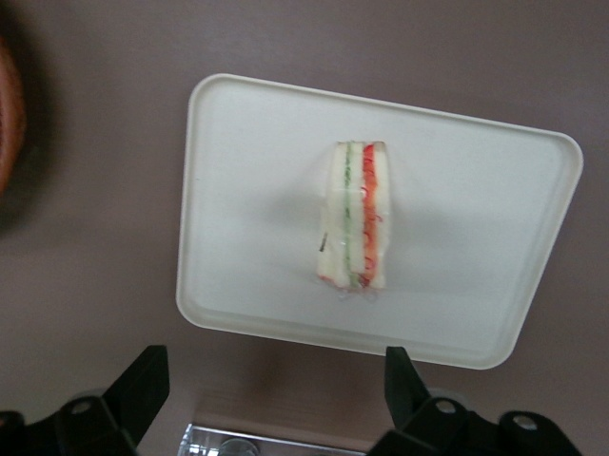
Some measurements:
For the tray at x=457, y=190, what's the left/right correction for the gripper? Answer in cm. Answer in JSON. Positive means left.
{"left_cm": -16.5}
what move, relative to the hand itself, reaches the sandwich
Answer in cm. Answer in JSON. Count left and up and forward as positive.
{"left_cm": -5.7, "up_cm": 3.7, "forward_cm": 18.7}
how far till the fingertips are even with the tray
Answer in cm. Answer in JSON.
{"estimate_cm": 21.9}
